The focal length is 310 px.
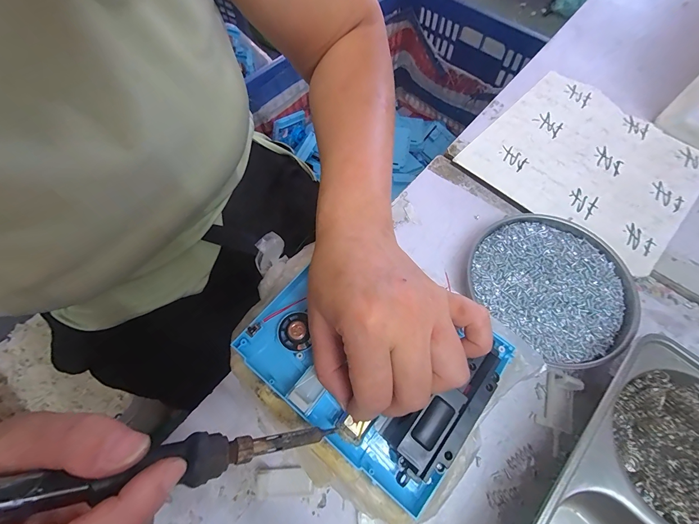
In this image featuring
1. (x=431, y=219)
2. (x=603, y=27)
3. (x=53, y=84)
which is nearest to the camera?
(x=53, y=84)

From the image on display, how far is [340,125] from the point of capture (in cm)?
25.7

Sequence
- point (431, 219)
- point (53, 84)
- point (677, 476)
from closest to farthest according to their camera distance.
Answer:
point (53, 84) → point (677, 476) → point (431, 219)

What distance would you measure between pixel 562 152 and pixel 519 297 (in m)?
0.199

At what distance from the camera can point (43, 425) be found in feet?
0.423

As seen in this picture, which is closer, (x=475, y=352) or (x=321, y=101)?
(x=475, y=352)

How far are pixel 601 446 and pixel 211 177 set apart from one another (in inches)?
13.27

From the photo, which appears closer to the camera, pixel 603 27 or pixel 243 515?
pixel 243 515

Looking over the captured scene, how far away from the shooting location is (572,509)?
0.696ft

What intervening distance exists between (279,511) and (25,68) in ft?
0.964

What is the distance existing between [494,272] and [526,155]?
15.9 centimetres

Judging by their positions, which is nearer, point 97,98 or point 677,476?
point 97,98

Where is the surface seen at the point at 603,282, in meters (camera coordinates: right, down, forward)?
(0.221, 0.018, 0.274)

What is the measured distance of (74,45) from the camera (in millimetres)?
151

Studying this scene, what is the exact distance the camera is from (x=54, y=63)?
14.8cm

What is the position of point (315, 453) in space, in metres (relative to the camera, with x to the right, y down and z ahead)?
(-0.023, 0.125, 0.205)

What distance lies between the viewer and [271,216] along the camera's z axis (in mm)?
395

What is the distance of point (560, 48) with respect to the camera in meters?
0.449

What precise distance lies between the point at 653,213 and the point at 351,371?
36.1 cm

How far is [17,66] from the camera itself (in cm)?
14.0

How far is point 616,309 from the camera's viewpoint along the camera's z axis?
0.264 m

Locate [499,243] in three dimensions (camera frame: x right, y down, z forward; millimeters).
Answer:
(140, -17, 294)

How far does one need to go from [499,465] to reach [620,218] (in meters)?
0.265
